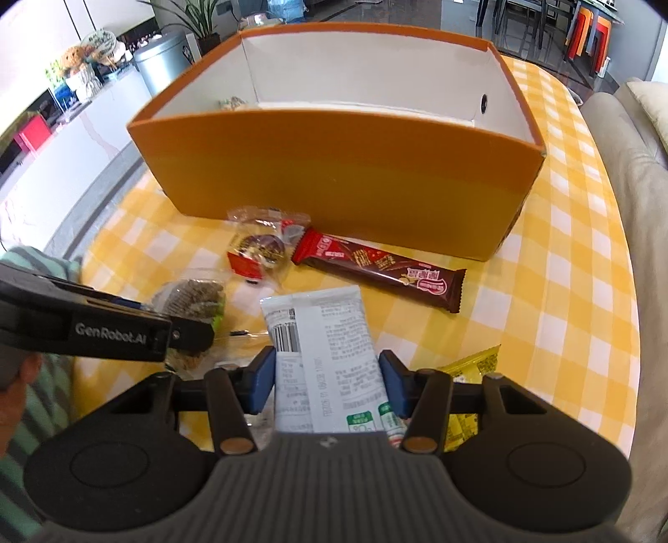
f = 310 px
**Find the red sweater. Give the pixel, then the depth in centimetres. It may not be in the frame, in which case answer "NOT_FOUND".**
NOT_FOUND

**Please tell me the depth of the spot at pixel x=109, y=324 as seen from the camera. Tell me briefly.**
9 cm.

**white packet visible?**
Yes

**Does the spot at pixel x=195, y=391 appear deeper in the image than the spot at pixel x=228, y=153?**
No

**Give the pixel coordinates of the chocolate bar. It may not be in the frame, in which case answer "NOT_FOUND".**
x=380, y=267

